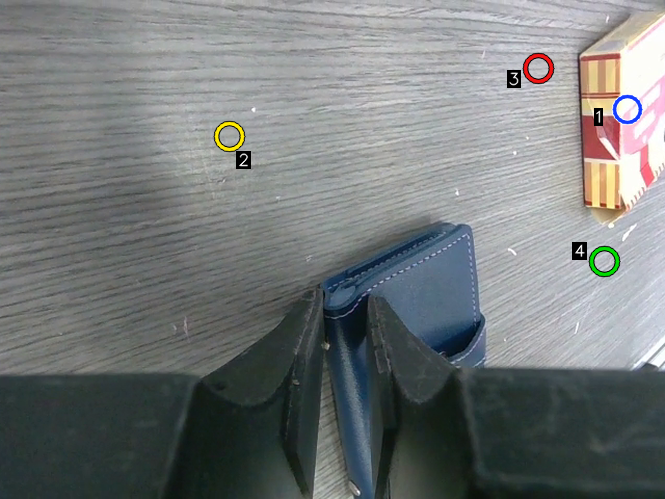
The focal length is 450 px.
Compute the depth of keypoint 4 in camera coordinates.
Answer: about 310 millimeters
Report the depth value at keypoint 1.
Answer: about 227 millimeters
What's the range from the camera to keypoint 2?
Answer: about 122 millimeters
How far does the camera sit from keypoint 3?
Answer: about 206 millimeters
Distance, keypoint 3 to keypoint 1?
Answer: about 63 millimeters
